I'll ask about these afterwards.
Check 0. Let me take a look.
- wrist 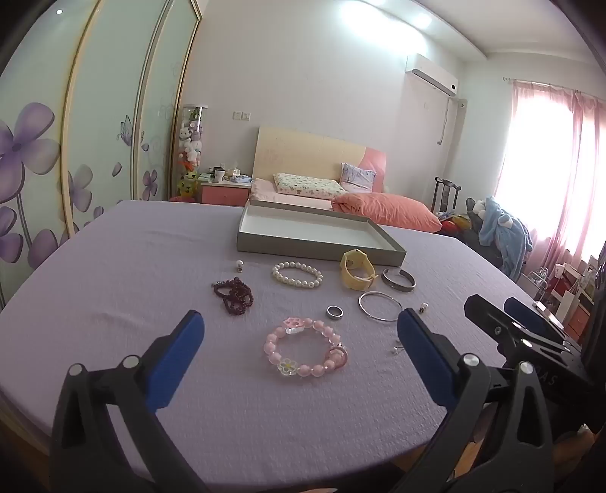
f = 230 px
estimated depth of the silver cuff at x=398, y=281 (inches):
15.6
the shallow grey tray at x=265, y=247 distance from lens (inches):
15.3
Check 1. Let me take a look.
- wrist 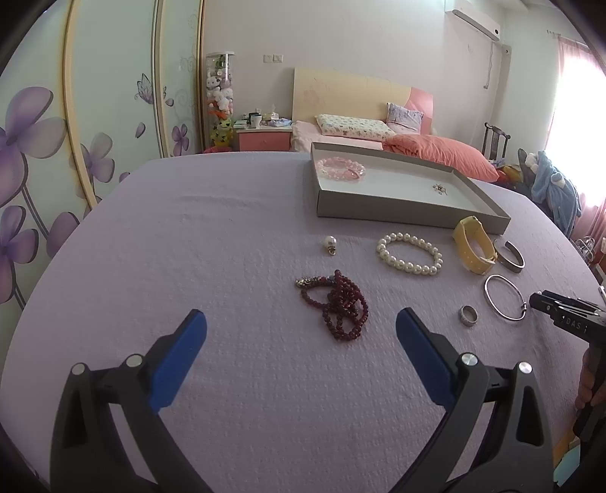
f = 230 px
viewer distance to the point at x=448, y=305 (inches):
7.1
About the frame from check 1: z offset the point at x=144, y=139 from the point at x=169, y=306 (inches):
33.3
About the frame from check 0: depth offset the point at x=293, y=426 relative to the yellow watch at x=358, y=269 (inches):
-10.4
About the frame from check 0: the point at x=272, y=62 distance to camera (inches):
71.4
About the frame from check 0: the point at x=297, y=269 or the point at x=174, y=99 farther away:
point at x=174, y=99
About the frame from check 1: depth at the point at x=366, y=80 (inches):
68.4
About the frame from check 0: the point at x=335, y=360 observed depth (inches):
8.3
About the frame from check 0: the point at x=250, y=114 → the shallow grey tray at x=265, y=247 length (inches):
85.6
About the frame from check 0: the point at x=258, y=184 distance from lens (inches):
82.5
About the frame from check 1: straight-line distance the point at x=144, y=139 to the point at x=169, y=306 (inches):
53.0
